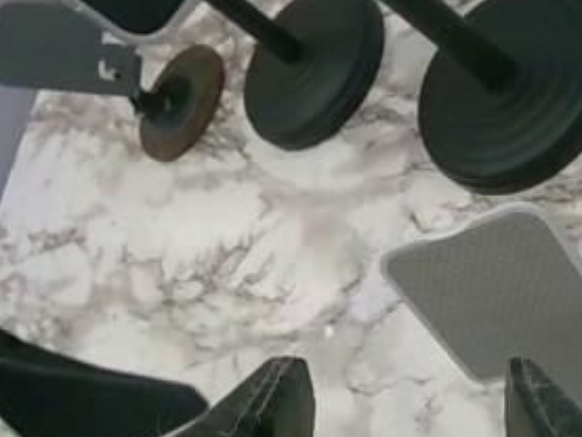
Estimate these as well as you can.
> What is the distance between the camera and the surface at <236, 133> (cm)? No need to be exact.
59 centimetres
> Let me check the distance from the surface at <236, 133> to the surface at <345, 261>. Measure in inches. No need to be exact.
6 inches
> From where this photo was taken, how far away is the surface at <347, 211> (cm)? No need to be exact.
48 centimetres
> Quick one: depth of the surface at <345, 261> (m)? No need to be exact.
0.46 metres
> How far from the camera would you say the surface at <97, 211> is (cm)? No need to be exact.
69 centimetres
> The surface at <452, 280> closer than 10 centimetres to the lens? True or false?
false
